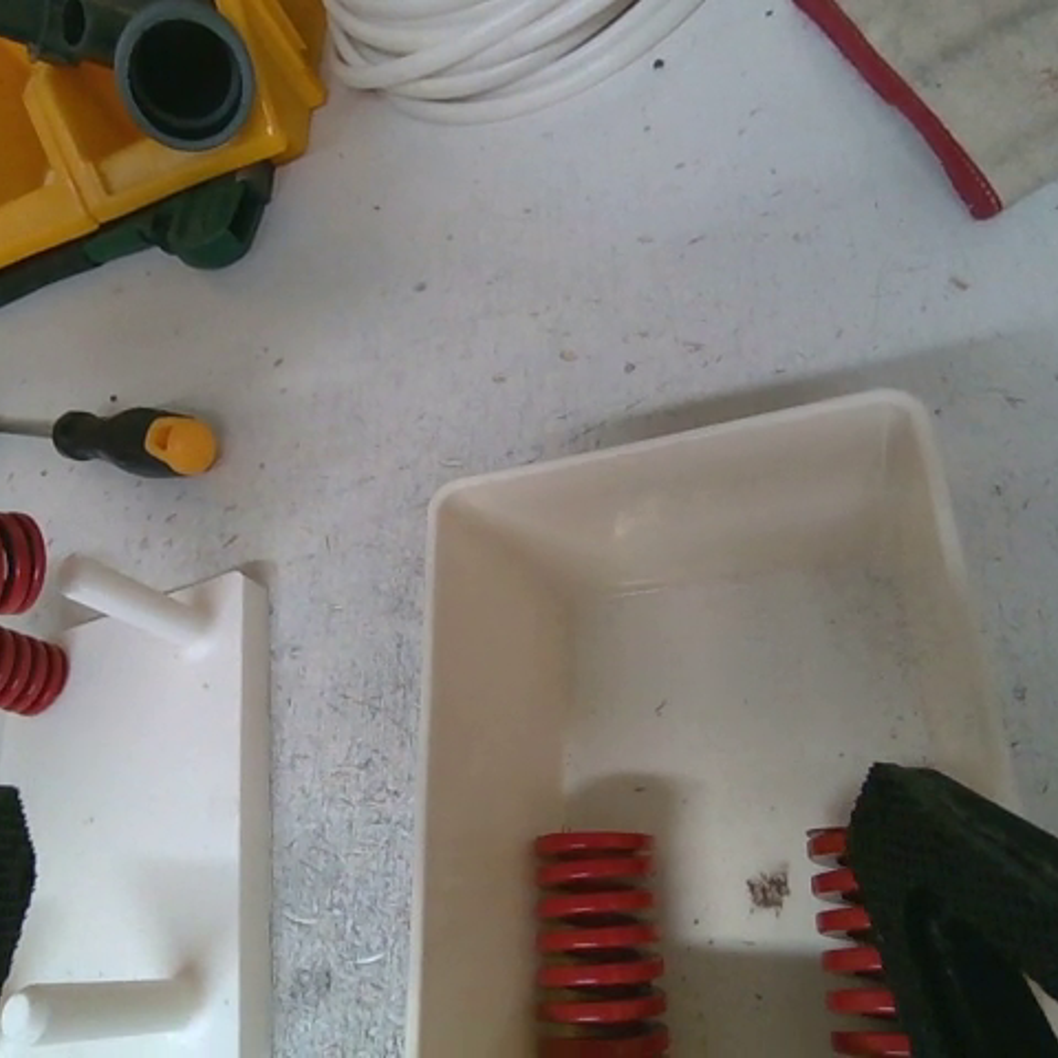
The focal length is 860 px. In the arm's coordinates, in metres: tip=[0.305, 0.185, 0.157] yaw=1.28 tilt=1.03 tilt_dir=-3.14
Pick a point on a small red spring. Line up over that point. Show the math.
Small red spring: pixel (596, 975)
Spot straight below the gripper: (697, 912)
Offset right in the image ~ -0.019 m
Offset up in the image ~ -0.014 m
Image right, in the arm's axes = (cos(yaw), sin(yaw)) = (cos(1.28), sin(1.28)) = (0.287, 0.958)
Image up, in the arm's axes = (-sin(yaw), cos(yaw)) = (-0.958, 0.287)
Move = offset right * image right + offset up * image up = -0.019 * (0.287, 0.958) + (-0.014) * (-0.958, 0.287) = (0.008, -0.022) m
Target = tip + move = (0.305, 0.185) + (0.008, -0.022) = (0.313, 0.163) m
Length of the move = sqrt(0.008**2 + (-0.022)**2) = 0.023 m
Lined up to begin with (within 0.02 m)? 0.023 >= 0.02, so no
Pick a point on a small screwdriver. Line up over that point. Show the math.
Small screwdriver: pixel (150, 441)
Spot straight below the gripper: (697, 912)
Offset right in the image ~ -0.182 m
Offset up in the image ~ 0.176 m
Image right, in the arm's axes = (cos(yaw), sin(yaw)) = (cos(1.28), sin(1.28)) = (0.287, 0.958)
Image up, in the arm's axes = (-sin(yaw), cos(yaw)) = (-0.958, 0.287)
Move = offset right * image right + offset up * image up = -0.182 * (0.287, 0.958) + 0.176 * (-0.958, 0.287) = (-0.221, -0.124) m
Target = tip + move = (0.305, 0.185) + (-0.221, -0.124) = (0.084, 0.061) m
Length of the move = sqrt((-0.221)**2 + (-0.124)**2) = 0.253 m
Lined up to begin with (within 0.02 m)? 0.253 >= 0.02, so no
